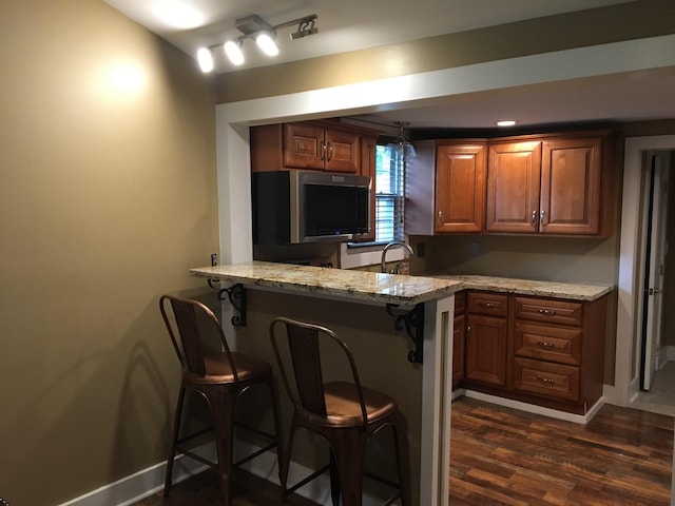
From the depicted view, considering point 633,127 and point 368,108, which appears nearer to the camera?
point 368,108

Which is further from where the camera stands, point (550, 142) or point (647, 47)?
point (550, 142)

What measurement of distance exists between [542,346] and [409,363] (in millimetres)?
1911

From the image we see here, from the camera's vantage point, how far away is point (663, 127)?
367cm

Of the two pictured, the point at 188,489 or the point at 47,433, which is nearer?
the point at 47,433

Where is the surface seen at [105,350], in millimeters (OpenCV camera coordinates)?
(-1140, 480, 2494)

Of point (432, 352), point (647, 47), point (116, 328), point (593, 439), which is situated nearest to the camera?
point (647, 47)

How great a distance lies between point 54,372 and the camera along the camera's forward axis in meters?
2.30

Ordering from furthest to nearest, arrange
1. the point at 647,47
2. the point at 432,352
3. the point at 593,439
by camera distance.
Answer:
1. the point at 593,439
2. the point at 432,352
3. the point at 647,47

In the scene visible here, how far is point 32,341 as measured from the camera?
2.22m

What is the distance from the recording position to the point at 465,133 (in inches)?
171

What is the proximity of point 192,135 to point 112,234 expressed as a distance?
0.72m

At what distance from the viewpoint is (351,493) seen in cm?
191

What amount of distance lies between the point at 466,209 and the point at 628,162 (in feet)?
4.00

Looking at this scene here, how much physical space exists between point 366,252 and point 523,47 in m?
2.27

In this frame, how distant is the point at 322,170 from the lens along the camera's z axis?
3156 mm

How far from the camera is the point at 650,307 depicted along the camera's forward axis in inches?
162

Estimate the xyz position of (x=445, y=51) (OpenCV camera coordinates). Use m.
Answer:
(0.45, -0.83, 2.09)

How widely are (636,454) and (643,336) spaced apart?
4.60 feet

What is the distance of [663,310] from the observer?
5.17 meters

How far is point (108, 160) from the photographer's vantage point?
2.43 m

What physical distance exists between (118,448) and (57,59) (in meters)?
1.89

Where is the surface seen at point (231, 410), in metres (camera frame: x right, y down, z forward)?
(-0.49, 0.73, 2.34)
